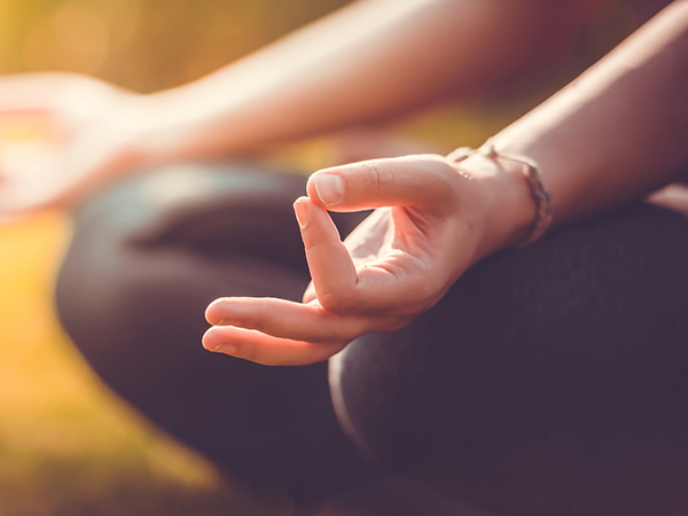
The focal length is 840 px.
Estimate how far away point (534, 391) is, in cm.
40.6
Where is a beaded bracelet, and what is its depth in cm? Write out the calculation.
Pixel: (531, 180)
Endpoints: (483, 146), (550, 220)
Span in pixels = √((550 - 483)² + (220 - 146)²) = 100 px
Physical span ≈ 4.8 cm
Depth = focal length × physical span / span in pixels = 840 × 4.8 / 100 = 40.3 cm
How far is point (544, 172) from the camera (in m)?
0.40
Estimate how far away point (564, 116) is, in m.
0.42
